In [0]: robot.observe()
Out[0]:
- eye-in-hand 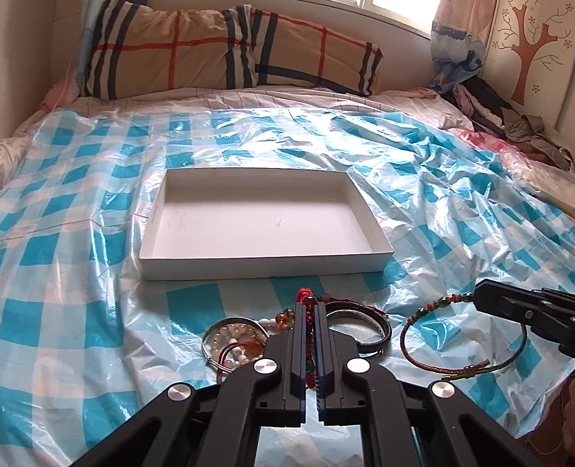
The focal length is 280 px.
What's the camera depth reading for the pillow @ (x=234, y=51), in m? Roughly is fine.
Approximately 0.81 meters

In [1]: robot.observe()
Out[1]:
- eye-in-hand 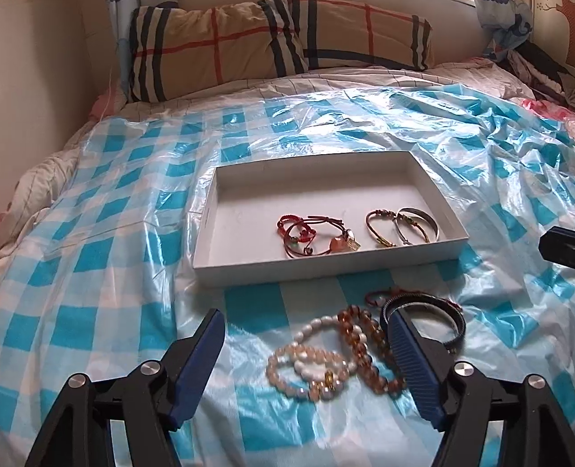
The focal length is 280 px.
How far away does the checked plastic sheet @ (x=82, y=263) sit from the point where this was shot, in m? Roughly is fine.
Approximately 0.29 meters

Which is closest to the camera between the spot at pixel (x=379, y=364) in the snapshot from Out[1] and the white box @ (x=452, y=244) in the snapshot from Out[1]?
The spot at pixel (x=379, y=364) in the snapshot from Out[1]

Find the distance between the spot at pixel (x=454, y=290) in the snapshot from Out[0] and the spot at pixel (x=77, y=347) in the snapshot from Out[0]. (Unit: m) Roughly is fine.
Approximately 0.44 meters

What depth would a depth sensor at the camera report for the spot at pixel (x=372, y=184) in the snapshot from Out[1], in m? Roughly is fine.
Approximately 0.37 meters

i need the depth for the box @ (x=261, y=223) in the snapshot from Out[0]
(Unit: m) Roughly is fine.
Approximately 0.37 meters

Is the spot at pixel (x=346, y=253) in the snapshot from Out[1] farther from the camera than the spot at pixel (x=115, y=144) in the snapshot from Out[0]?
No

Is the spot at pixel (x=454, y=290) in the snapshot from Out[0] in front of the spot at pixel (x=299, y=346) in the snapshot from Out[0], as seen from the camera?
No

